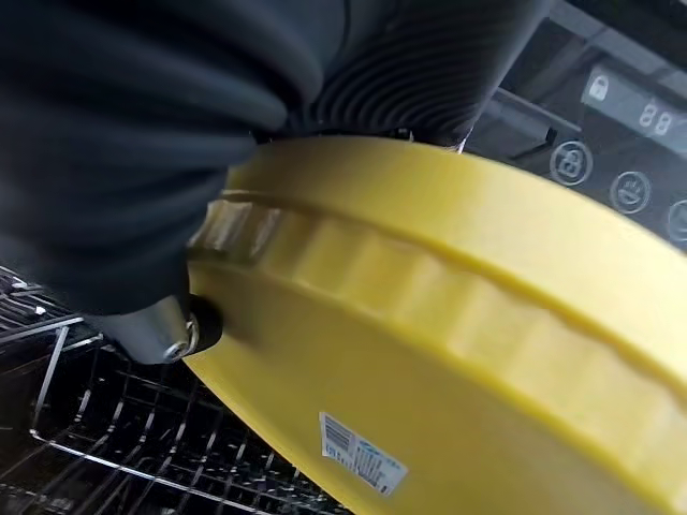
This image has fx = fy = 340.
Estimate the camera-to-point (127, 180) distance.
Approximately 5.0 centimeters.
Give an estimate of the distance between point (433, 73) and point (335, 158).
Approximately 2.4 centimeters.
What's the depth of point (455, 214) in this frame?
Approximately 6.1 centimeters.
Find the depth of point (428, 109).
Approximately 7.2 centimeters.
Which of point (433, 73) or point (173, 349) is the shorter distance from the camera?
Point (433, 73).
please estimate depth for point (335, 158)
Approximately 7.3 centimeters.
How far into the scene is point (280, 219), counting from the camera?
Approximately 7.4 centimeters.
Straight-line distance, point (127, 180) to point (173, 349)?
Approximately 5.4 centimeters.
